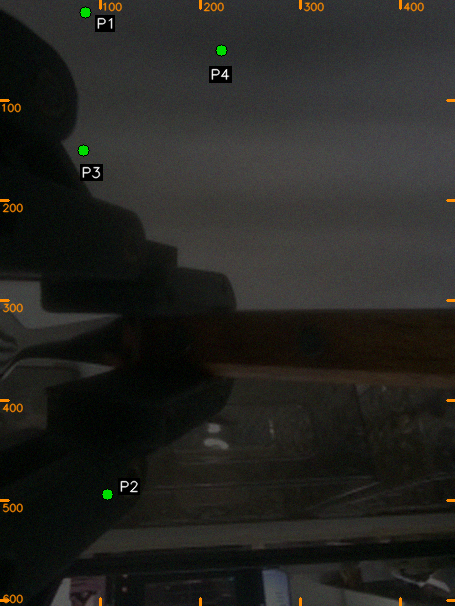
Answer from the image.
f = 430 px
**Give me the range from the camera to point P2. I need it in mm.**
About 64mm

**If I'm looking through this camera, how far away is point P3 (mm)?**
About 128mm

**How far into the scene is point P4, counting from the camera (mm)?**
About 104mm

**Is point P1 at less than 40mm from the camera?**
Nope

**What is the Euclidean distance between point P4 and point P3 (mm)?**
About 51mm

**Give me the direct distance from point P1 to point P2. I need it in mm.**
About 100mm

